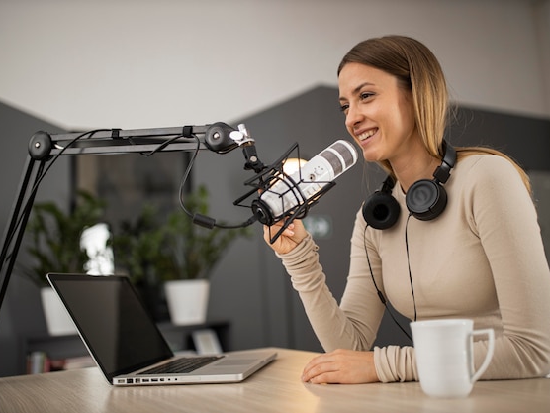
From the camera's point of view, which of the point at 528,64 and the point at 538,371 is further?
the point at 528,64

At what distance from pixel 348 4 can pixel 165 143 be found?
13.4 feet

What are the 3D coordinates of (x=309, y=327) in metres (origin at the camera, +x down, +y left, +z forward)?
(0.59, -0.17, 2.89)

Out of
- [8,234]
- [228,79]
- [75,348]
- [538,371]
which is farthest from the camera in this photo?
[228,79]

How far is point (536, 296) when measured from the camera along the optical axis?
1.02 meters

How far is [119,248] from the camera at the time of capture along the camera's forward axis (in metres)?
3.13

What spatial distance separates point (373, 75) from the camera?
134 cm

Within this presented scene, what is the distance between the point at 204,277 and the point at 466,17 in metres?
3.47

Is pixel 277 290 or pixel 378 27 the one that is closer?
pixel 277 290

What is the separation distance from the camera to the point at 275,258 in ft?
10.1

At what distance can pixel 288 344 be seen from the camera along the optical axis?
9.71 ft

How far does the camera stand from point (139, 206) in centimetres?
366

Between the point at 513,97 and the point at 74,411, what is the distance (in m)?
5.14

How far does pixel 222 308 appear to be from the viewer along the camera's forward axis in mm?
3537

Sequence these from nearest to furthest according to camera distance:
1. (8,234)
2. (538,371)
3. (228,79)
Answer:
(538,371) < (8,234) < (228,79)

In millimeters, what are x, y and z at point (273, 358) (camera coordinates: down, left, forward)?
(342, 3, 1338)

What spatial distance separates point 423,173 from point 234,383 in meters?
0.67

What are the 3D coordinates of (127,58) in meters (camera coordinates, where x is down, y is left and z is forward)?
(-0.99, 0.99, 3.97)

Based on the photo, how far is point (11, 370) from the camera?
248 centimetres

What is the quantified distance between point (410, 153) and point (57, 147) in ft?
2.55

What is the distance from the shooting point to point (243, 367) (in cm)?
111

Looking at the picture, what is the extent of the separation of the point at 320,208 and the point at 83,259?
3.80ft

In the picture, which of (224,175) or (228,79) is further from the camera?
(228,79)
